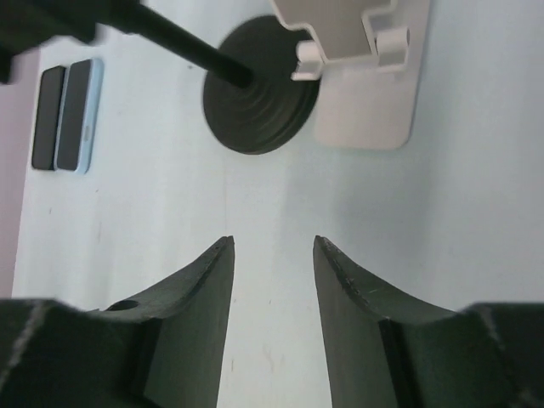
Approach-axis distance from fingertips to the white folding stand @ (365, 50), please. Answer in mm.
110 mm.

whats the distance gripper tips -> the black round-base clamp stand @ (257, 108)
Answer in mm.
It's 142 mm.

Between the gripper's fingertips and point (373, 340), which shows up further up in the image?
The gripper's fingertips are further up in the image.

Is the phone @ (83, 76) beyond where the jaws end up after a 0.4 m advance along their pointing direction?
no

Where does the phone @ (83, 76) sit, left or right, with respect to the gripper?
Looks like left.

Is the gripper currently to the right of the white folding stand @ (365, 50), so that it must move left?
no

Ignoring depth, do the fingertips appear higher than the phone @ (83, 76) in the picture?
No.

